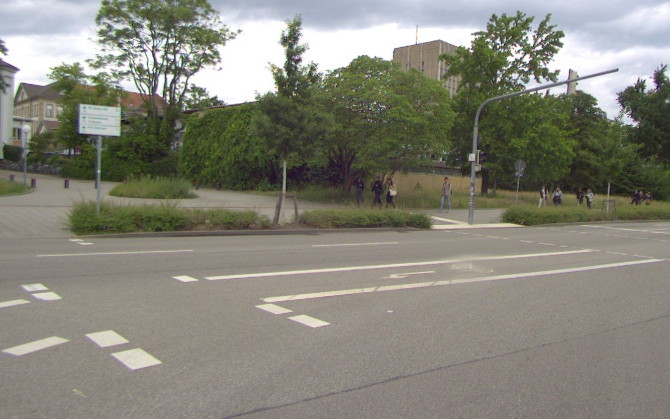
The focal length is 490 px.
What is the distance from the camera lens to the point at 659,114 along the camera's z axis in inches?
2511

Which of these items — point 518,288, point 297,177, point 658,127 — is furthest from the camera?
point 658,127

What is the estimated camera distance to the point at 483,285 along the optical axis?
807 centimetres

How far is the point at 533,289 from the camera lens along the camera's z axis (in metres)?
7.87

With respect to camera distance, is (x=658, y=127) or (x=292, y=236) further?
(x=658, y=127)

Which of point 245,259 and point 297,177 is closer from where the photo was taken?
point 245,259

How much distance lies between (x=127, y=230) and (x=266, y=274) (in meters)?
6.86

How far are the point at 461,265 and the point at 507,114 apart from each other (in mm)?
28014

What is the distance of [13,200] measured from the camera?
1927 centimetres

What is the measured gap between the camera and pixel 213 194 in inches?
1128

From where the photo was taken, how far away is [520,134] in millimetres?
35219

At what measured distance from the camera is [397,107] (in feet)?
77.0

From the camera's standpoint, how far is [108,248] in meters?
11.1

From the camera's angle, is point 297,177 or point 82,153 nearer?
point 297,177

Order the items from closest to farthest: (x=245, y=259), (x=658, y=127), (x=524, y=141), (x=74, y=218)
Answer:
1. (x=245, y=259)
2. (x=74, y=218)
3. (x=524, y=141)
4. (x=658, y=127)

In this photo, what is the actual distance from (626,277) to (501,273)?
241cm

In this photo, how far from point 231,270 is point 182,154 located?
3162 centimetres

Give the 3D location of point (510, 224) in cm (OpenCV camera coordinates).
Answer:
(800, 66, 2244)

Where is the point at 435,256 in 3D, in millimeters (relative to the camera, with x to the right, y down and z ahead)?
(2297, 1039, 11353)

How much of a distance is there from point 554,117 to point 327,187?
17.6 metres

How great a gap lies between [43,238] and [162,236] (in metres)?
2.84

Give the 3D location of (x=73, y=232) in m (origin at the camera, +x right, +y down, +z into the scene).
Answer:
(-6.90, 0.58, 13.21)

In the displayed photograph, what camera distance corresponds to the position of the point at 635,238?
692 inches
